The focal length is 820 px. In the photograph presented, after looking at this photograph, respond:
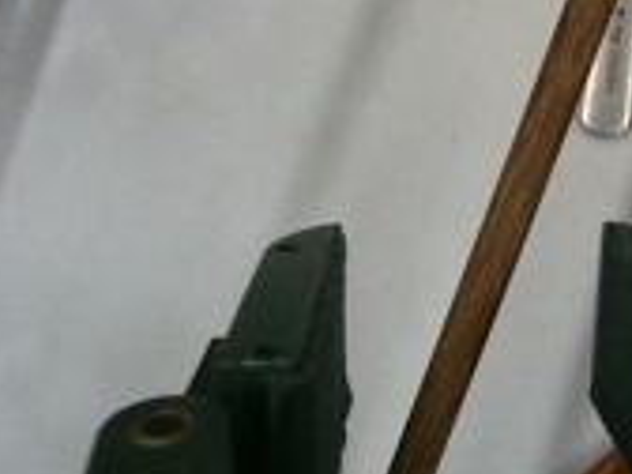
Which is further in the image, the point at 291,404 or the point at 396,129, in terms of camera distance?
the point at 396,129

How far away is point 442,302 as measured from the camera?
0.560 ft

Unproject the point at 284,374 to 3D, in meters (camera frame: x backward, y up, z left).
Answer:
(-0.073, -0.012, 0.003)

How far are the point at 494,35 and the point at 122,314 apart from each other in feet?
0.333

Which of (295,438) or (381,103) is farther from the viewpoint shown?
(381,103)

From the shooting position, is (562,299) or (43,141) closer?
(562,299)

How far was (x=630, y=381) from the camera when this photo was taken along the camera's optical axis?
9.0 centimetres

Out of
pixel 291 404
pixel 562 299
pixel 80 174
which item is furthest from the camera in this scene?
pixel 80 174

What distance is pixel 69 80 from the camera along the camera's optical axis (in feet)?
0.630

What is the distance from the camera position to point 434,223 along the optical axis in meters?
0.173

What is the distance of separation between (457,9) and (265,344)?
0.122 metres

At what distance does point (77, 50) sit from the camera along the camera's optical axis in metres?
0.193

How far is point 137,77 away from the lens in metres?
0.189

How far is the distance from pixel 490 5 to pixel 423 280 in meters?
0.062

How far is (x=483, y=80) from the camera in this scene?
0.174 metres

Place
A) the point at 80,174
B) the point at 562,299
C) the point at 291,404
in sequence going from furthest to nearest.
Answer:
the point at 80,174, the point at 562,299, the point at 291,404

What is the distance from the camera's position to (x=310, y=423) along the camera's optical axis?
2.94 inches

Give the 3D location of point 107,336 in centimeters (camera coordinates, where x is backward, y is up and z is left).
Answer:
(-18.3, -2.2, 4.5)

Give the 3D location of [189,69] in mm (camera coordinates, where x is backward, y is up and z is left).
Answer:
(-187, 38, 28)

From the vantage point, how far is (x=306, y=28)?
18.3 cm

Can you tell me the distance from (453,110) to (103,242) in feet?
0.270

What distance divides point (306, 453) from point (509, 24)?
12.8 cm
